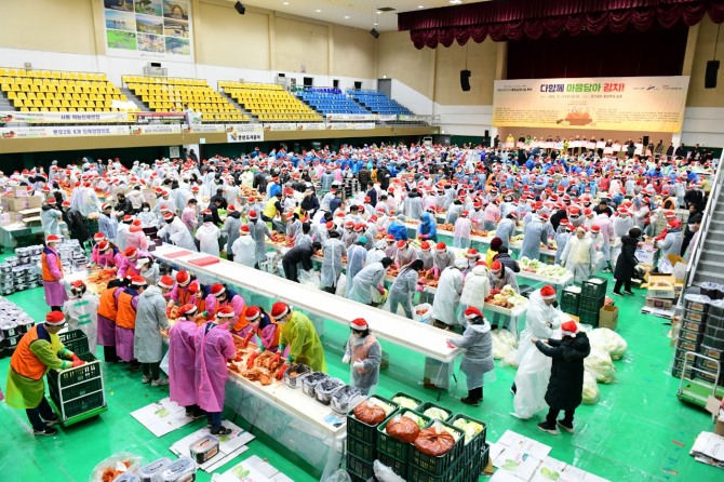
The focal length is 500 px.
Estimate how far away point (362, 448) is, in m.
4.258
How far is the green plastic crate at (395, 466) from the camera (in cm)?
403.5
